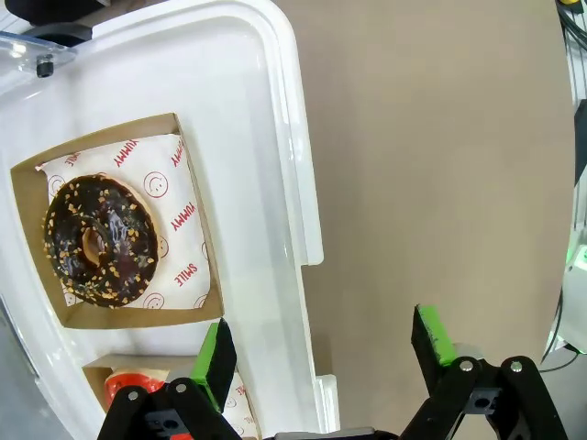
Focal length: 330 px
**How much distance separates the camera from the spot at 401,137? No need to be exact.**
9 inches.

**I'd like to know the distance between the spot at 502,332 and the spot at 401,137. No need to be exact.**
9 inches.

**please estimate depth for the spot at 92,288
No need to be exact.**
8 inches.

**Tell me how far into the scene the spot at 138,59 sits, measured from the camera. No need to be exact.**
7 inches.

